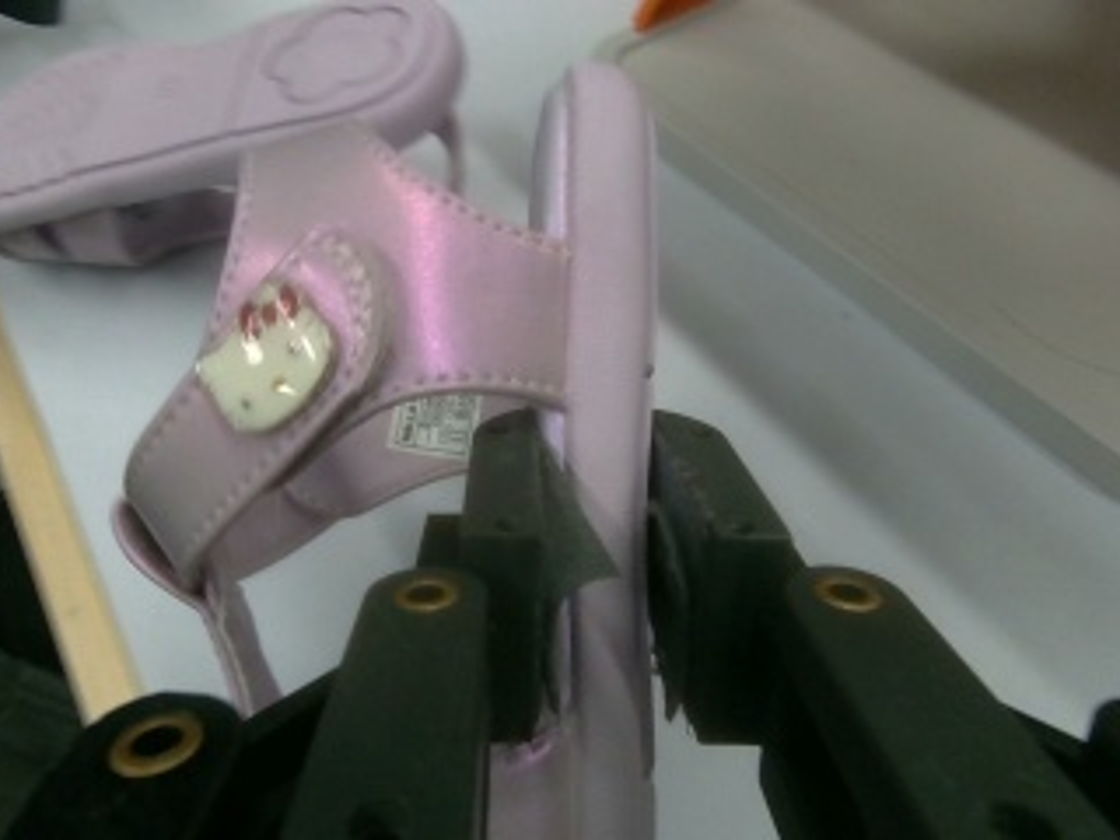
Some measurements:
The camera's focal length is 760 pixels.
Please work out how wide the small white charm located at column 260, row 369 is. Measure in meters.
The small white charm located at column 260, row 369: about 0.018 m.

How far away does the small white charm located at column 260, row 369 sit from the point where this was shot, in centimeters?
It's about 9.7 cm away.

